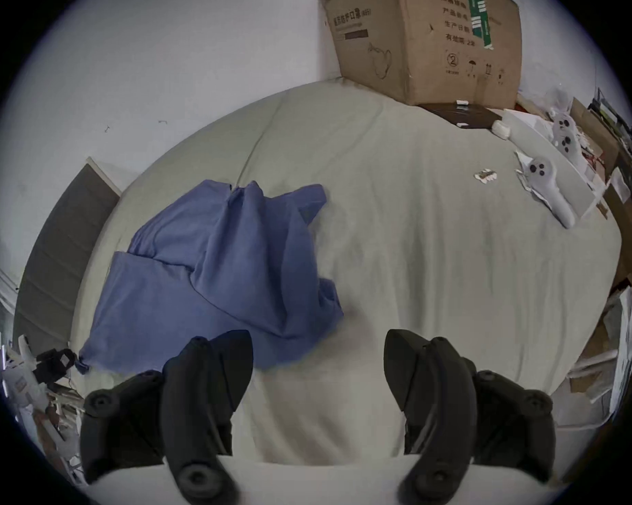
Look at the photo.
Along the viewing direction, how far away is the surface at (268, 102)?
Close to 62.1 cm.
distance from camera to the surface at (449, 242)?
Roughly 17.1 cm.
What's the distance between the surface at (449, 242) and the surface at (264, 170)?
About 30.0 cm.
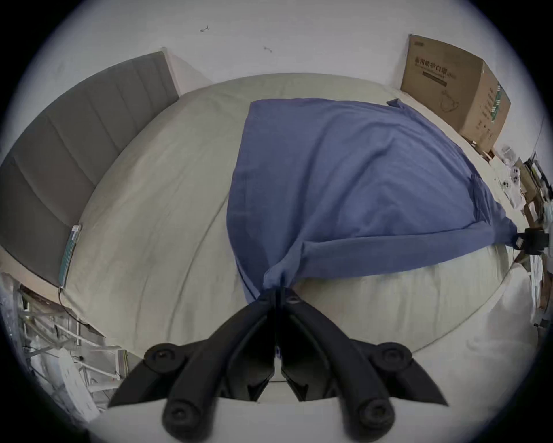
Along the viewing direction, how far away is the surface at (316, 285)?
Close to 13.4 cm.
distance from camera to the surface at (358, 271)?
Roughly 13.4 cm.
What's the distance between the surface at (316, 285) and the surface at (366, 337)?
About 6.8 cm.
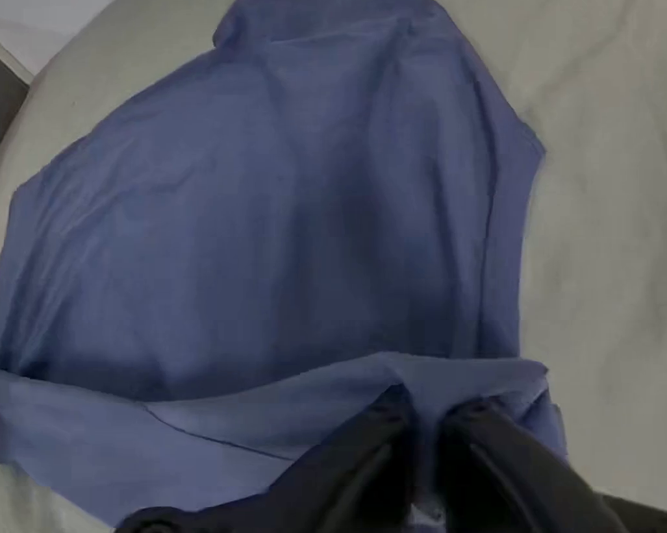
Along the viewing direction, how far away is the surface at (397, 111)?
Close to 20.3 cm.
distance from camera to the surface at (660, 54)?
Roughly 14.9 cm.
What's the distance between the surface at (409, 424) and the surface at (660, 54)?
About 27.3 cm.
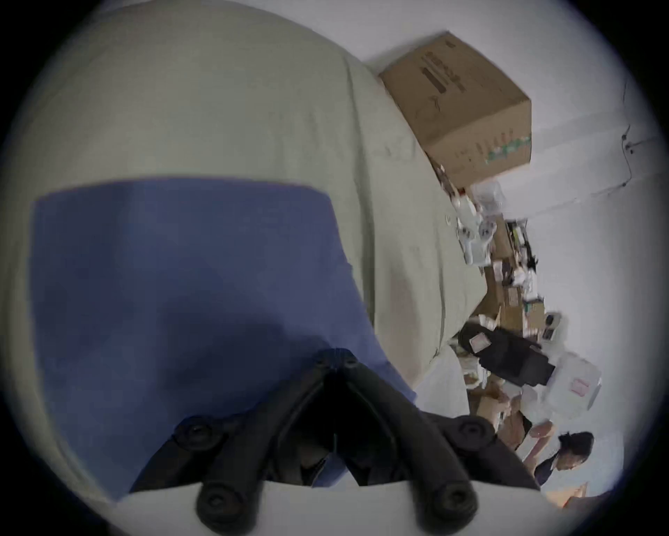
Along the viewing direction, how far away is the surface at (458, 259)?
Close to 49.2 cm.
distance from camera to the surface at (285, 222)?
Roughly 14.5 cm.
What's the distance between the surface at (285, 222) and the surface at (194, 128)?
About 11.8 cm.
